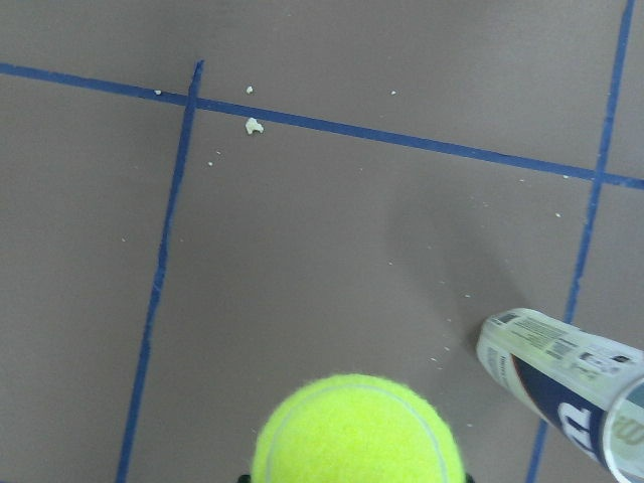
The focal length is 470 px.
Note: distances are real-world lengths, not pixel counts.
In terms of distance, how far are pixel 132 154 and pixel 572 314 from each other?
17.53 inches

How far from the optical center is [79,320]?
43.6cm

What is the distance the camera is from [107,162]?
43.2 centimetres

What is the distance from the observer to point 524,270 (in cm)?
45.1

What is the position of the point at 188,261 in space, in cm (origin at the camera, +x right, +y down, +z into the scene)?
(-12.6, 1.6, 43.9)

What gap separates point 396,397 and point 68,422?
41.3cm

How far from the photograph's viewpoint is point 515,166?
1.465 ft

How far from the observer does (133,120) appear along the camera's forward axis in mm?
432

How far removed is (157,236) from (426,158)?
263 millimetres

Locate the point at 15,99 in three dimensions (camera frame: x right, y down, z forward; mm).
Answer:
(-281, -133, 426)

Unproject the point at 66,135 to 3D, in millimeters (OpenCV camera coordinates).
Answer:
(-235, -100, 430)

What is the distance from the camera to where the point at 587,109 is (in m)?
0.446

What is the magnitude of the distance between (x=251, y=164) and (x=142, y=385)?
23.2cm

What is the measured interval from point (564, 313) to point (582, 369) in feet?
0.598

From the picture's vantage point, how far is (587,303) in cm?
45.5

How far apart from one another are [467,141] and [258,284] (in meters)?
0.240

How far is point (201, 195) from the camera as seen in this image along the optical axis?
1.437ft

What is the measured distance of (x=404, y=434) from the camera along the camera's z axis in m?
0.128
